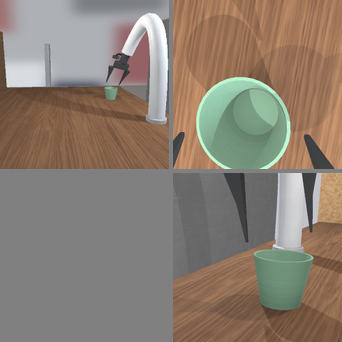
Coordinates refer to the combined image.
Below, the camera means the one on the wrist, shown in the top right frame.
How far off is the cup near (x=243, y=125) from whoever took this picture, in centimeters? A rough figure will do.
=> 28 centimeters.
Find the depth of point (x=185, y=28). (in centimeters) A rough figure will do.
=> Point (x=185, y=28) sits about 29 centimeters away.
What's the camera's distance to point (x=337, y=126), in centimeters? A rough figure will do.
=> Estimated at 26 centimeters.
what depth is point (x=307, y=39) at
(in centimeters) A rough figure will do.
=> About 26 centimeters from the camera.
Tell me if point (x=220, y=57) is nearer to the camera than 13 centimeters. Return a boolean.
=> False
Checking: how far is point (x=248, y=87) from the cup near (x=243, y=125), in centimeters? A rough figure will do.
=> I'd say 6 centimeters.
